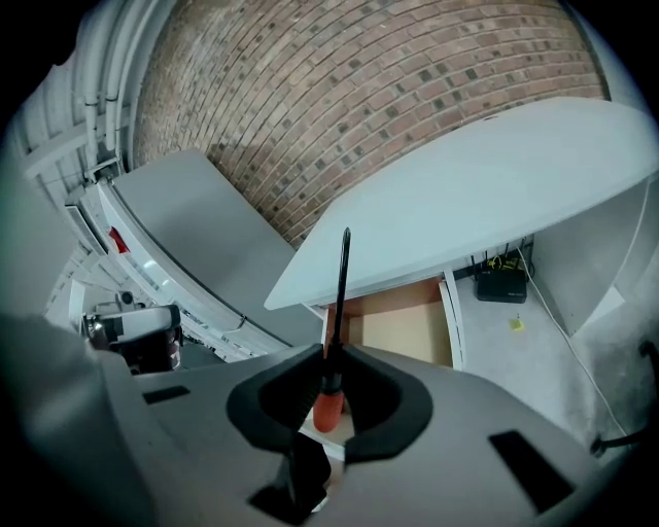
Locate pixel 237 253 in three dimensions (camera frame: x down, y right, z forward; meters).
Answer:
(-0.053, -0.428, 0.637)

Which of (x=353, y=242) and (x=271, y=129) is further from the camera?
(x=271, y=129)

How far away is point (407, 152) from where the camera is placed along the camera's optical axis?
507 mm

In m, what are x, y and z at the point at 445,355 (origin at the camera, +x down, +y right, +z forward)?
(0.184, 0.230, 0.250)

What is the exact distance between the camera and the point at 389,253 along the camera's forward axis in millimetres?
182

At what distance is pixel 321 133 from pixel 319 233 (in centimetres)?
46.1

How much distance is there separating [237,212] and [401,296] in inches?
32.00

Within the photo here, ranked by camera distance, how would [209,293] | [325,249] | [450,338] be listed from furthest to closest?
[209,293]
[325,249]
[450,338]

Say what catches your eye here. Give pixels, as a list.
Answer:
- red-handled screwdriver [341,288]

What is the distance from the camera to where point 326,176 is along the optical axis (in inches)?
25.85

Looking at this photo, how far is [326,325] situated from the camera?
1.267ft

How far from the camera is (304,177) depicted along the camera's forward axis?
682mm

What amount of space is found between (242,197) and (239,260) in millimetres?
384

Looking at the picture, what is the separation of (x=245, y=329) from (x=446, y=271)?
67.6 centimetres

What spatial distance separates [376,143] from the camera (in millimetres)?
515

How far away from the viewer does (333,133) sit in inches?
20.60

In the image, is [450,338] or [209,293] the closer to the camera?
[450,338]

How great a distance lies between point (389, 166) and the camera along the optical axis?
52.9cm
